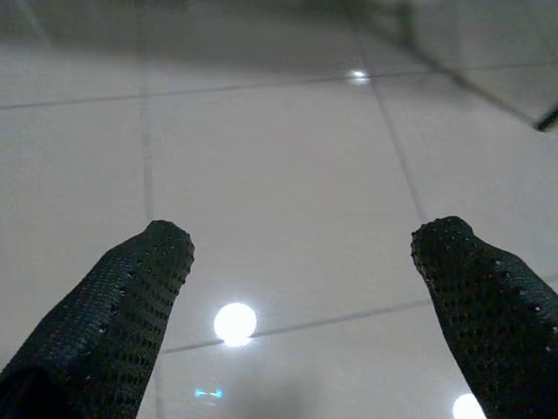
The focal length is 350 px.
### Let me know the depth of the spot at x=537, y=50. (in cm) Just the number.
82.6

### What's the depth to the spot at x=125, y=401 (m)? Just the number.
0.065

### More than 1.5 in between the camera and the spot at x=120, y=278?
yes

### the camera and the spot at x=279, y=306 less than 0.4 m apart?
no

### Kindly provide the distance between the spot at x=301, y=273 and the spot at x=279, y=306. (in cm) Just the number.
6.0

